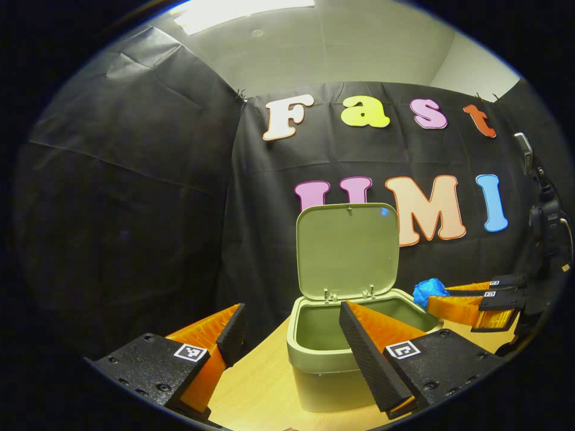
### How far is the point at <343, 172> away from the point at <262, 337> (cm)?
Approximately 99.4 cm

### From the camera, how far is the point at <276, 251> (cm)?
Approximately 81.1 cm

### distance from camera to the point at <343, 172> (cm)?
Approximately 72.6 cm

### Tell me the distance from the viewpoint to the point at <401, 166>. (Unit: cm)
Approximately 65.2 cm

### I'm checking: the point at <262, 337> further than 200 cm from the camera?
No

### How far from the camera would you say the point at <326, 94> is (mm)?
Approximately 793 mm

